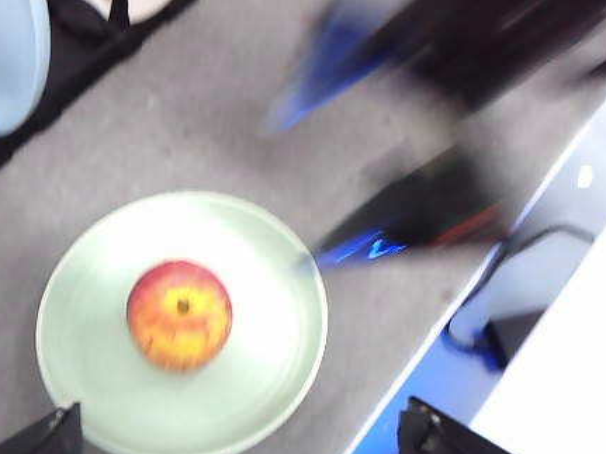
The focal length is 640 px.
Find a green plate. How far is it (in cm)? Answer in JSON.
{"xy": [152, 416], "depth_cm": 43.5}
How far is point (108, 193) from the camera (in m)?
0.52
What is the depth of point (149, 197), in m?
0.51
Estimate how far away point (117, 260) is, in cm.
47.6
